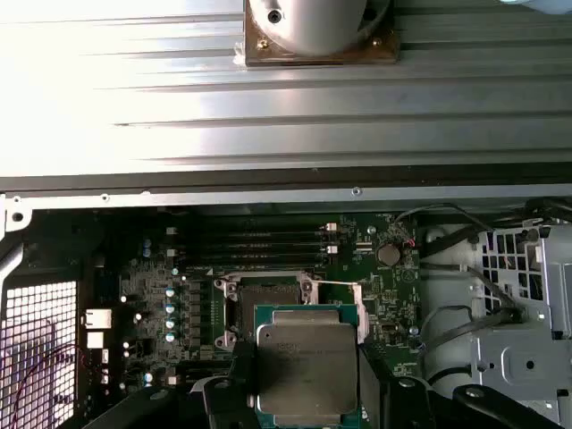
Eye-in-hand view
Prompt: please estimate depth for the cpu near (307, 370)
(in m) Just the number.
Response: 0.153

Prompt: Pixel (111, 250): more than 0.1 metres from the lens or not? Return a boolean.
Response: True

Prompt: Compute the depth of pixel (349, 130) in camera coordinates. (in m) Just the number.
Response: 0.363

